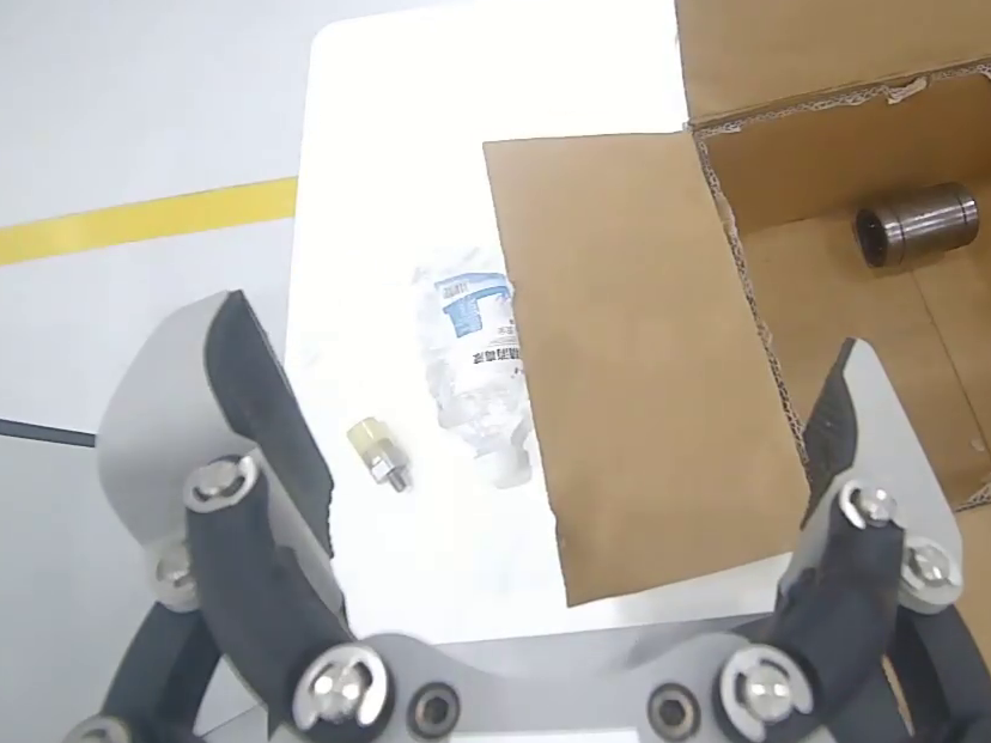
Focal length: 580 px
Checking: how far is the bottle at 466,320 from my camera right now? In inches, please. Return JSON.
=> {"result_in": 16.5}
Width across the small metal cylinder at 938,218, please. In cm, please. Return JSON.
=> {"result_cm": 4.6}
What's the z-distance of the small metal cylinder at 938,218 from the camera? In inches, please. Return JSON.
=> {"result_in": 16.2}
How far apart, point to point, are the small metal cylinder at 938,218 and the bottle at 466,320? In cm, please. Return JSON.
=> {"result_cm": 35.5}
